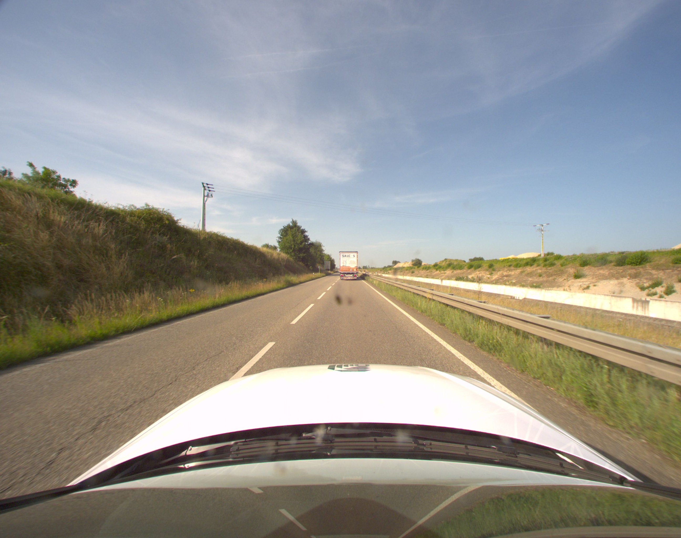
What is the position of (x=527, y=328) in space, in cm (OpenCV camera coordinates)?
(302, 100, 423)

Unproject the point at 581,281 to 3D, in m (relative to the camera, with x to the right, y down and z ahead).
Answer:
(43.68, 2.49, 47.17)

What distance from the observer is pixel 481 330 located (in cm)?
531

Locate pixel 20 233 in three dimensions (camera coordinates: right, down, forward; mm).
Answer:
(-11148, -1139, 8739)

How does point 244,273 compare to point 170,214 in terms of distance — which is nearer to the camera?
point 170,214

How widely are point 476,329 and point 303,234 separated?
64.7 meters

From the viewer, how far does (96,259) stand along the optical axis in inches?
457

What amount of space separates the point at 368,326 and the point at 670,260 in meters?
60.4

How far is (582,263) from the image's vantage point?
52708 mm

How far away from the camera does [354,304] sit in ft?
37.7

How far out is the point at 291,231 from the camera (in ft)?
216

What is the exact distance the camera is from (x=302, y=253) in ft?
201

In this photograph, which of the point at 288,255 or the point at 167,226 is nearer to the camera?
the point at 167,226

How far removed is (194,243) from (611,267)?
66.2 meters

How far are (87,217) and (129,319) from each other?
39.9 feet

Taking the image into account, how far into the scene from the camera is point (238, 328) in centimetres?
704

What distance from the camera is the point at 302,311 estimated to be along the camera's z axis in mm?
9651

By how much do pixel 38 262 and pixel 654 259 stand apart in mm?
69940

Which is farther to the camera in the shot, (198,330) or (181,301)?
(181,301)

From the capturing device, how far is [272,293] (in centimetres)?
1811

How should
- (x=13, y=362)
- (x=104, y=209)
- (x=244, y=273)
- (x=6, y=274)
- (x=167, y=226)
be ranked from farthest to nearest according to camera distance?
(x=244, y=273), (x=167, y=226), (x=104, y=209), (x=6, y=274), (x=13, y=362)

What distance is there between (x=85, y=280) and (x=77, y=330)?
617 centimetres

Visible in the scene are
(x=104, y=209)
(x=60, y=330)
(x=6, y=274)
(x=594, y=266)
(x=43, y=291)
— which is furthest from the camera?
(x=594, y=266)
